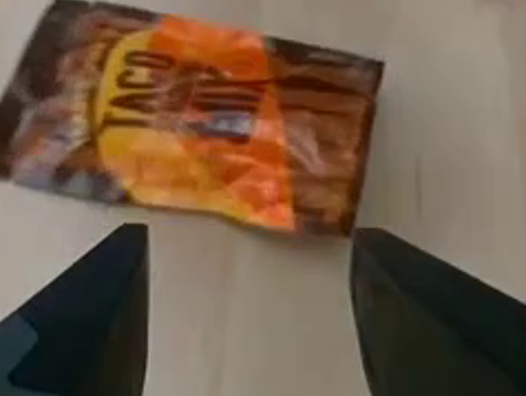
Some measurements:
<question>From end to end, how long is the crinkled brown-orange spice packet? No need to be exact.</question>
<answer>12cm</answer>
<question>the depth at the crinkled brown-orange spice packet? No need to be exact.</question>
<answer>24cm</answer>
